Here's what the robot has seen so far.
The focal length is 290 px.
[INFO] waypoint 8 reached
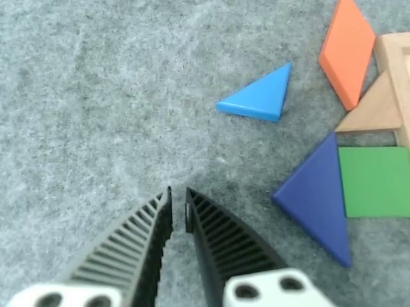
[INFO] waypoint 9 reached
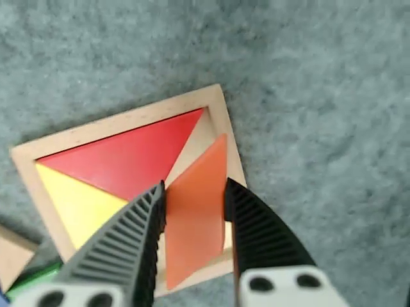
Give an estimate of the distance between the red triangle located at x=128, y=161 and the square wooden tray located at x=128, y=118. Roughly 23 mm.
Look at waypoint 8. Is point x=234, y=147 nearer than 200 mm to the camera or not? Yep.
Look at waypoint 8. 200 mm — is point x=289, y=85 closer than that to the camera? Yep.
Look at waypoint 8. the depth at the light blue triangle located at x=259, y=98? Roughly 155 mm.
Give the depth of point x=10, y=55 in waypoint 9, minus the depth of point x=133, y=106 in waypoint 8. -28 mm.
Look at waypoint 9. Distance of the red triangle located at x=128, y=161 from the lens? Roughly 153 mm.
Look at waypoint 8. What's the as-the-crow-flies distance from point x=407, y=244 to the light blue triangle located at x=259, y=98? Roughly 107 mm.
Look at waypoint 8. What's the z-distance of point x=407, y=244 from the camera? Roughly 150 mm.
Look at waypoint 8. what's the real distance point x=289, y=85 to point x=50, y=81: Roughly 135 mm.
